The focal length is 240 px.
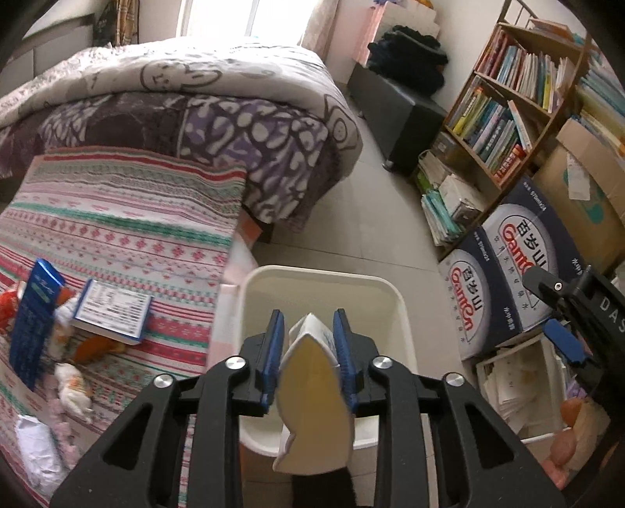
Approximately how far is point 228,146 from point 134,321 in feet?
1.072

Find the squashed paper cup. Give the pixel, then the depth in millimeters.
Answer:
(312, 398), 79 millimeters

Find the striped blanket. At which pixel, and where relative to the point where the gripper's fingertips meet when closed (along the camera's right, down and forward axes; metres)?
(117, 219), offset (-0.271, -0.092, 0.129)

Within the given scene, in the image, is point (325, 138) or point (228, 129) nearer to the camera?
point (228, 129)

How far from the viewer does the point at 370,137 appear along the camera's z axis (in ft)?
4.273

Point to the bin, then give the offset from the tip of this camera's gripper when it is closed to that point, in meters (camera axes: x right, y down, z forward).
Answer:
[394,297], offset (0.125, 0.020, 0.198)

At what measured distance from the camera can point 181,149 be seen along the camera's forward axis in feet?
1.224

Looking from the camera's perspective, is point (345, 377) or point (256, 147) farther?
point (256, 147)

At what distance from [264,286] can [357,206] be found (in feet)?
2.118

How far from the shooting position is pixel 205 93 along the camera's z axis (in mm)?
365

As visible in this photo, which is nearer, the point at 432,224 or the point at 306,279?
the point at 306,279

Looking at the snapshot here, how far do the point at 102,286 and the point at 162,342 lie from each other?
97 mm

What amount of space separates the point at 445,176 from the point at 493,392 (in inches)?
31.47

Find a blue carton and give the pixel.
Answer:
(33, 316)

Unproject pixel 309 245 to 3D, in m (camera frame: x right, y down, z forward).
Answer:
(0.006, -0.039, 0.693)

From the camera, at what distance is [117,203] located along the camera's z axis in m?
0.280

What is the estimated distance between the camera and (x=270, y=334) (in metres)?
0.094

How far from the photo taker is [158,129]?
34.4cm

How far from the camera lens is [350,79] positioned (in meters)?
1.749

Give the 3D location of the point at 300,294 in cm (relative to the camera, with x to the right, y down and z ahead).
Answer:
(-1.0, 4.8, 32.2)

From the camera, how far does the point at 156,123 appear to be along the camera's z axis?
337 mm
